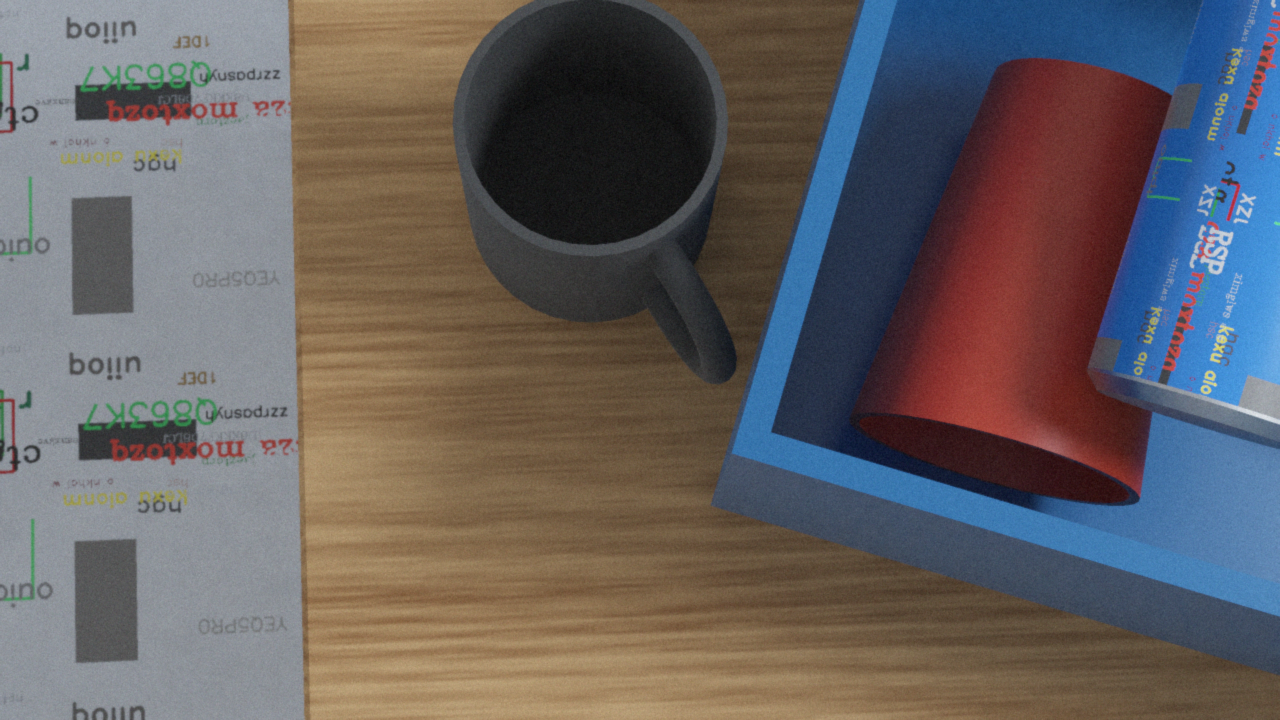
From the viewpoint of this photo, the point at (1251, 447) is 81.0 cm away.
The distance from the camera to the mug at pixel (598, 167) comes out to 81.9 cm.
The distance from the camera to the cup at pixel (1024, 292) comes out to 73.6 cm.
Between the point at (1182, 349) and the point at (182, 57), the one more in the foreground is the point at (1182, 349).
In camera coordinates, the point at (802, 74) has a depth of 82.9 cm.
